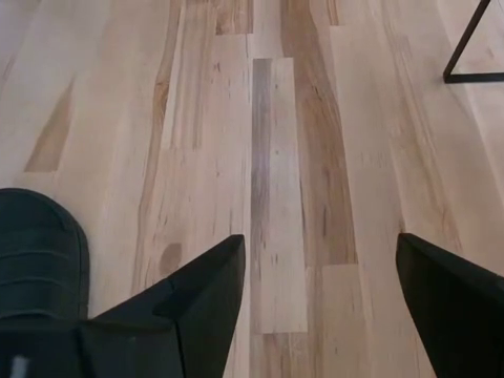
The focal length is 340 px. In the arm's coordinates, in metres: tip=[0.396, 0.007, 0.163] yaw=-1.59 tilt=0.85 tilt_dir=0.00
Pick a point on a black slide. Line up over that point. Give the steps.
Black slide: at (19, 247)
Going straight down, the gripper lands at: (312, 319)
Gap right in the picture ≈ -0.206 m
Gap up in the picture ≈ 0.038 m
Picture right, in the arm's axes = (cos(yaw), sin(yaw)) = (cos(-1.59), sin(-1.59)) = (-0.019, -1.000)
Picture up, in the arm's axes = (-sin(yaw), cos(yaw)) = (1.000, -0.019)
Move = gap right × picture right + gap up × picture up = -0.206 × (-0.019, -1.000) + 0.038 × (1.000, -0.019) = (0.042, 0.205) m
Goal = tip + move = (0.396, 0.007) + (0.042, 0.205) = (0.438, 0.212) m
Distance to move = √(0.042² + 0.205²) = 0.209 m
Lined up before the move (within 0.02 m)? 0.209 ≥ 0.02, so no
